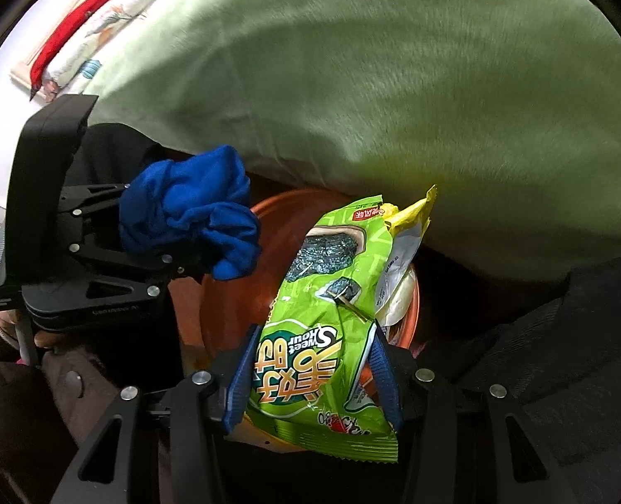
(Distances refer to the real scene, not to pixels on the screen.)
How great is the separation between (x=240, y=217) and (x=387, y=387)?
0.369 ft

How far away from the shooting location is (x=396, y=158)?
0.458 feet

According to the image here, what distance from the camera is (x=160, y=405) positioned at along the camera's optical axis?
2.38 inches

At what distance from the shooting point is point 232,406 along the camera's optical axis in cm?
6.5

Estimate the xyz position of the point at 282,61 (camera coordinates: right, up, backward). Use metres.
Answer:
(-0.017, 0.112, -0.118)

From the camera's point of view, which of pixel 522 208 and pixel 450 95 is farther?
pixel 522 208

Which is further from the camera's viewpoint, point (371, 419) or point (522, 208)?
point (522, 208)

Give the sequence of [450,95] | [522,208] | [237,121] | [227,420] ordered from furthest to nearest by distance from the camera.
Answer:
1. [237,121]
2. [522,208]
3. [450,95]
4. [227,420]

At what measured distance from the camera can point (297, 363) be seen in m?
0.088

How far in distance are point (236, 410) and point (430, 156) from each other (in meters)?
0.146

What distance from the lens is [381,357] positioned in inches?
3.45

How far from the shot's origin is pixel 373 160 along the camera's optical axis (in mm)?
154

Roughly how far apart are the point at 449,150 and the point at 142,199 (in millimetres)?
155

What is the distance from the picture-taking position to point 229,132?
0.238 m

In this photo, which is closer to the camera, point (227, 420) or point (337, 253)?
point (227, 420)

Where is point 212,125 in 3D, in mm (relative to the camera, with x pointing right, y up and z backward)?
(-105, 138, -238)

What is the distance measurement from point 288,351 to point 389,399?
4.1 centimetres

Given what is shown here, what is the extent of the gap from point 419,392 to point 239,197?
0.132 m

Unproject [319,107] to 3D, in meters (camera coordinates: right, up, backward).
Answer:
(0.005, 0.089, -0.138)

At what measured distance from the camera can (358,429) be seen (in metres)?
0.080

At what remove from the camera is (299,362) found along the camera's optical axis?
0.287 feet

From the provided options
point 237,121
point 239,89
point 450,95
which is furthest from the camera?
point 237,121

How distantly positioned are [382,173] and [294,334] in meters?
0.122
